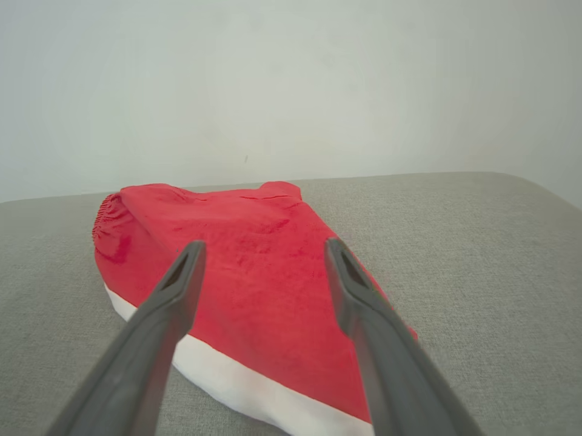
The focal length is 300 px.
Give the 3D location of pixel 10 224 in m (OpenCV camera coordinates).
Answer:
(-0.425, 0.009, 0.420)

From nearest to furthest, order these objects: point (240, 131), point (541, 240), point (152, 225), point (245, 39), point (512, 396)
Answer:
point (512, 396), point (152, 225), point (541, 240), point (245, 39), point (240, 131)

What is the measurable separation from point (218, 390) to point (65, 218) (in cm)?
39.1

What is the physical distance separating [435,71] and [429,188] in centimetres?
26.9

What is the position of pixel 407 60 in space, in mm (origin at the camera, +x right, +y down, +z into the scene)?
(211, -287, 566)

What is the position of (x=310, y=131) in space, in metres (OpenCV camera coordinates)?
(0.041, -0.178, 0.627)

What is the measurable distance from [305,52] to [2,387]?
2.046ft

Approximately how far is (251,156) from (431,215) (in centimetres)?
41.5

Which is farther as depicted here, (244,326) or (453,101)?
(453,101)

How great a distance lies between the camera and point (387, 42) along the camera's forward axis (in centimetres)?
55.7

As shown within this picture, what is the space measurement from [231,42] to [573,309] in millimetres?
623

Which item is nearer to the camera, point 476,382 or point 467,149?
point 476,382

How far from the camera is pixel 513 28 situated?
21.00 inches

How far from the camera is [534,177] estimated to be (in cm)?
63.1

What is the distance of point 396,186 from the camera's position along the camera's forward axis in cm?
44.3

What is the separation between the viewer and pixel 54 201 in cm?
50.4

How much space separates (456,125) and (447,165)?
7.9 cm

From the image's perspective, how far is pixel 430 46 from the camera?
0.556 m

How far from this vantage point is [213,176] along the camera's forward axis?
2.236 feet

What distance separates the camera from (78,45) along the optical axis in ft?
1.926

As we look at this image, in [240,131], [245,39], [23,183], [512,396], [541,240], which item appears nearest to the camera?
[512,396]

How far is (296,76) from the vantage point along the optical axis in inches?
23.19

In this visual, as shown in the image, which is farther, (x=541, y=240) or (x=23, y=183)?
(x=23, y=183)
